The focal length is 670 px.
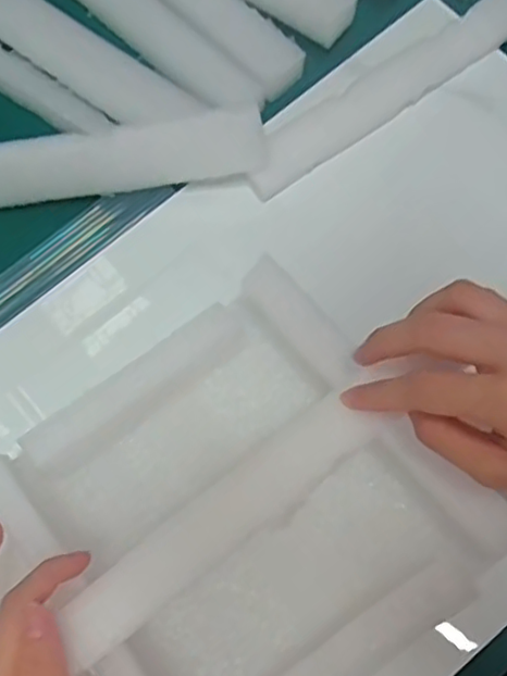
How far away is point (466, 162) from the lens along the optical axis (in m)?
0.400

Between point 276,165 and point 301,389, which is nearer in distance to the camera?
point 301,389

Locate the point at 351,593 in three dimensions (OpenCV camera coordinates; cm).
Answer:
(4.6, 12.1, 29.7)

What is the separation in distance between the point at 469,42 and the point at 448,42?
1.2 cm

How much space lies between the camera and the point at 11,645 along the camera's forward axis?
0.245 meters

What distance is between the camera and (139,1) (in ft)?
1.536

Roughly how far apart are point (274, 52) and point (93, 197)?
142 millimetres

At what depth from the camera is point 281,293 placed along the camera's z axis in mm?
333

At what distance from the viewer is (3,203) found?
1.362 feet

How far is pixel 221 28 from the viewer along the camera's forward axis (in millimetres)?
446

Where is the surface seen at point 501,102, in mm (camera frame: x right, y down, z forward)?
(144, -132, 416)

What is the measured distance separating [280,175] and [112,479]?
198mm

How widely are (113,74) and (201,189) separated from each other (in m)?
0.094

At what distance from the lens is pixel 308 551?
0.302 metres

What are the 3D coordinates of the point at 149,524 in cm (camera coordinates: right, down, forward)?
(-5.0, 9.0, 30.8)

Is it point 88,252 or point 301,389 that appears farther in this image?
point 88,252

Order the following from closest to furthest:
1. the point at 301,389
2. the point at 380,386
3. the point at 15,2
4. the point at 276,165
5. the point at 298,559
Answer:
the point at 380,386
the point at 298,559
the point at 301,389
the point at 276,165
the point at 15,2

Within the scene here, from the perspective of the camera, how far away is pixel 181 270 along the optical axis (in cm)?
40.6

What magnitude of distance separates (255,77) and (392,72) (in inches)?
3.21

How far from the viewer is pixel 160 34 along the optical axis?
0.459 metres

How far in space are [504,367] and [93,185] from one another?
26.7cm

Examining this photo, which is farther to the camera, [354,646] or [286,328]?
[286,328]

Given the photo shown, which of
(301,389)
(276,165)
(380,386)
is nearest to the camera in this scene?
(380,386)
